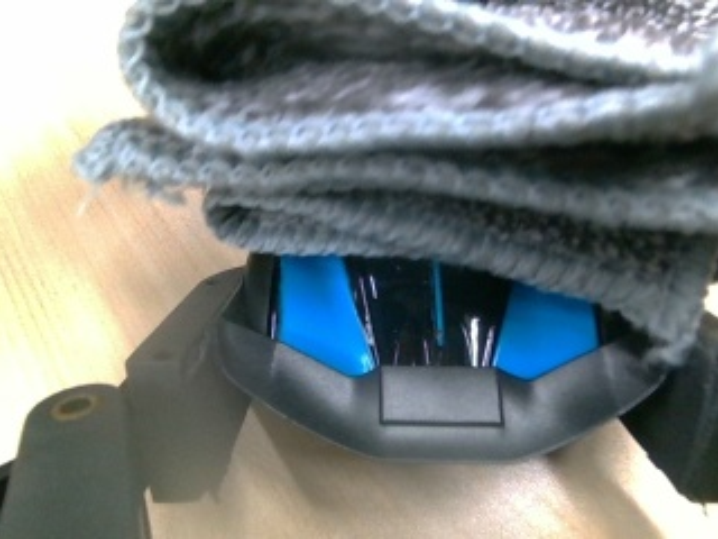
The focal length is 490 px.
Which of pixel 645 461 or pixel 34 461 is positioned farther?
pixel 645 461

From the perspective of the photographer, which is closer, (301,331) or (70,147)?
(301,331)

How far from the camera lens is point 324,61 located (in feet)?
0.205

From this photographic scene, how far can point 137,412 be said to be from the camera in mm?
65

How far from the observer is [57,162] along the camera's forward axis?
0.456 feet

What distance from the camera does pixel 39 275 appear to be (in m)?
0.120

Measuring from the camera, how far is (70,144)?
14.2 cm

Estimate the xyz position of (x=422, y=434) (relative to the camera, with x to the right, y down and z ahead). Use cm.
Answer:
(0.8, 2.1, 6.0)

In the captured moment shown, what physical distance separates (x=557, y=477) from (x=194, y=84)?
0.299 ft

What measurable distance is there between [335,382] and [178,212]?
82mm

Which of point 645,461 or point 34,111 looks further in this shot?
point 34,111

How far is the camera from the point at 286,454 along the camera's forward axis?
0.096 m

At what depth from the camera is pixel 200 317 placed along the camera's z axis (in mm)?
74

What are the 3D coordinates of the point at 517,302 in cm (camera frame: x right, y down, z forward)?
(2.3, 0.5, 6.9)

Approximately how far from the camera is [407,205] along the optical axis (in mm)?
68

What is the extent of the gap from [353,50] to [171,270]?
0.255 feet

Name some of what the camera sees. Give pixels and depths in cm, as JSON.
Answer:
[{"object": "blue toy car", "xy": [431, 308], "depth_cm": 7.1}, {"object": "cloth", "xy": [443, 144], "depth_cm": 5.7}]

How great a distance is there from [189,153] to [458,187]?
0.115 ft
